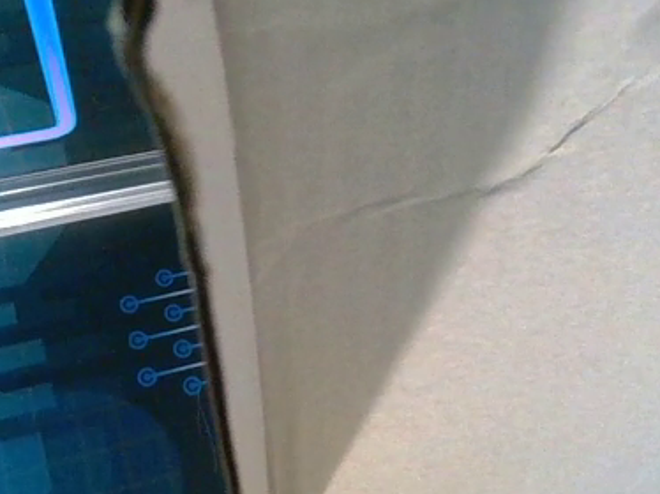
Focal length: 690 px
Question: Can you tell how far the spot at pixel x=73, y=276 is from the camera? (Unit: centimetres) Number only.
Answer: 65

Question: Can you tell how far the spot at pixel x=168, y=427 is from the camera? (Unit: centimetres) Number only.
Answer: 61

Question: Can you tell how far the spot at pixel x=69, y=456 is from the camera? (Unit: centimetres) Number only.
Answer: 58

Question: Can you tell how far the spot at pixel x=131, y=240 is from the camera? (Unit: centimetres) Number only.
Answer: 67

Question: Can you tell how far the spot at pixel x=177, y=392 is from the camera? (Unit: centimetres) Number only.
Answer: 63

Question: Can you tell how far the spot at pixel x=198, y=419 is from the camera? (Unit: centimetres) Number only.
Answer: 62

